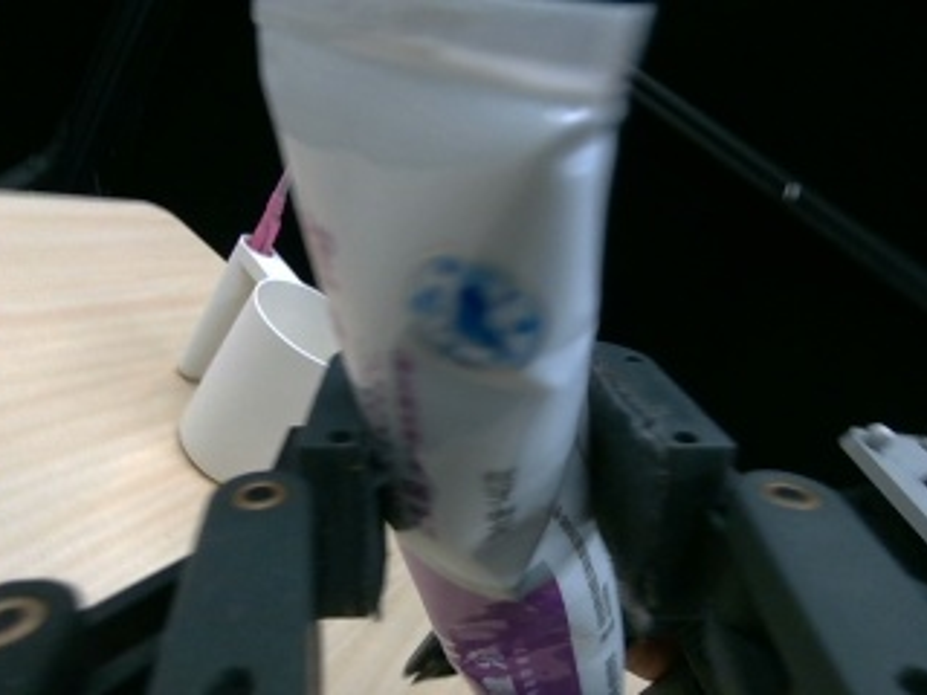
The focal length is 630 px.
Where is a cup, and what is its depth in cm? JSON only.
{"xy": [262, 380], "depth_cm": 30.1}
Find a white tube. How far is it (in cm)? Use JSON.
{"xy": [450, 99], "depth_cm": 5.7}
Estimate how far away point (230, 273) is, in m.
0.349
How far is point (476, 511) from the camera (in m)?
0.084
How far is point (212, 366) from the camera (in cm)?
32.1
